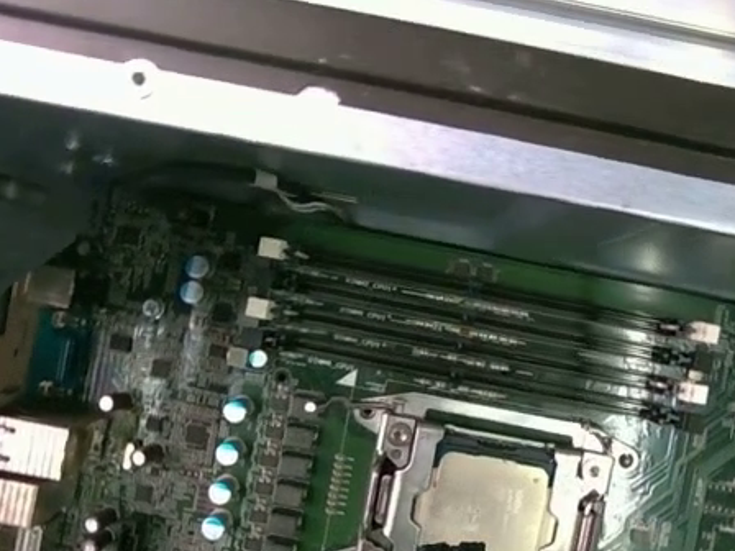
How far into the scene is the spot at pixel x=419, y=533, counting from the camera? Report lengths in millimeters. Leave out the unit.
222
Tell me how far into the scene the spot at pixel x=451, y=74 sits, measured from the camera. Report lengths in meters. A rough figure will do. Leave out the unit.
0.08
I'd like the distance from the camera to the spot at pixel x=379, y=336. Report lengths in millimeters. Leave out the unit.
233
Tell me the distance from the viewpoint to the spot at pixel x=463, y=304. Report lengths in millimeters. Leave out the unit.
231
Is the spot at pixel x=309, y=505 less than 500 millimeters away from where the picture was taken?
Yes
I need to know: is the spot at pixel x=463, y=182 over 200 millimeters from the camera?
No
